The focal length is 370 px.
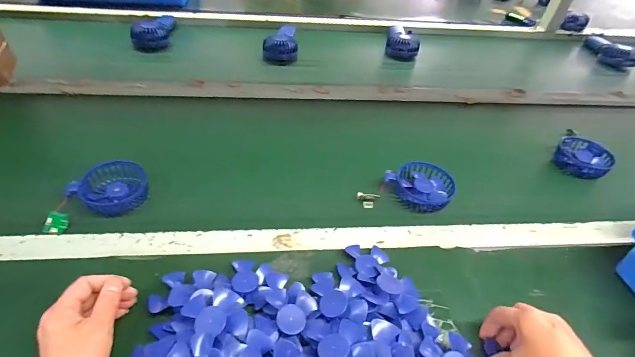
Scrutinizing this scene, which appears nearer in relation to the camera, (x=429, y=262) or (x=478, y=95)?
(x=429, y=262)

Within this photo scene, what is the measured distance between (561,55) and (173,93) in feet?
3.829

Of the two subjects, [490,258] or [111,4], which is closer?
[490,258]

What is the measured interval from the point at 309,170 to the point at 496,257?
0.487 meters

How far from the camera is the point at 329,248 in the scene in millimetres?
497

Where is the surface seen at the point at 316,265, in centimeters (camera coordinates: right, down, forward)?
(-0.2, 11.0, 47.3)

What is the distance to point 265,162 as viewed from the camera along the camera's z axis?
877mm

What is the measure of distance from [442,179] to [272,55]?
50.9cm

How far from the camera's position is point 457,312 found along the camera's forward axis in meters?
0.449

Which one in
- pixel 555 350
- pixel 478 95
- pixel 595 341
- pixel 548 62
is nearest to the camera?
pixel 555 350

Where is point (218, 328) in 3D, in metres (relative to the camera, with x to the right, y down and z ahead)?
(-0.099, 0.149, 0.366)

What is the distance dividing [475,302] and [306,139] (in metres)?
0.533

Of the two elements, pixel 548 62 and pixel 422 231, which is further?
pixel 548 62

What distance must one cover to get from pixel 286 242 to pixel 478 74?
1.134m

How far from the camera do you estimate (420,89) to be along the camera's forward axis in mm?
795

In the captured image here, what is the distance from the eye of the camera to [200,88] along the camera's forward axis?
75.3cm

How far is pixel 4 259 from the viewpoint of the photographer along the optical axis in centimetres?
44.1

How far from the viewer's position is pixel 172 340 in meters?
0.370

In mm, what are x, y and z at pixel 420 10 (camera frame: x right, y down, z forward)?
(373, -615, 1353)

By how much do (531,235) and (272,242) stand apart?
0.376 m

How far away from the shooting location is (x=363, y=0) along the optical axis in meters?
1.305

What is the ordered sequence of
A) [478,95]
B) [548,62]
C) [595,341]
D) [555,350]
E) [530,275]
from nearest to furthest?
[555,350], [595,341], [530,275], [478,95], [548,62]

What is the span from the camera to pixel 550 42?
1.191 meters
